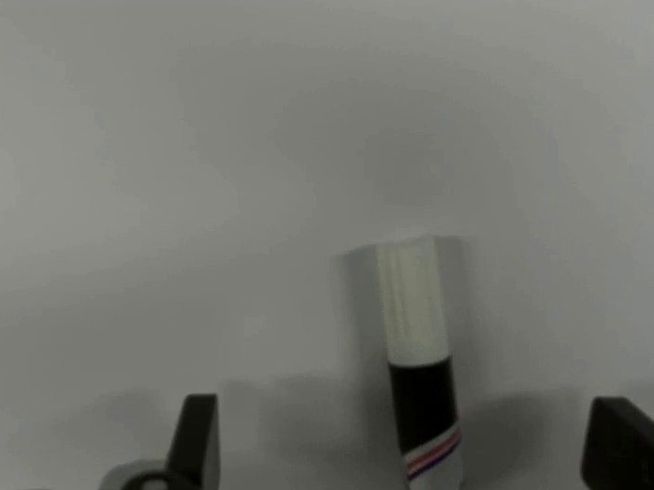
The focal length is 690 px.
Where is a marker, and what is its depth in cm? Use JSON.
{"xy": [409, 269], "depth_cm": 16.1}
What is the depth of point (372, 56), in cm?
16.0
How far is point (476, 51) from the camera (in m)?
0.16
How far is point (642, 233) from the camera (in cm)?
16.8
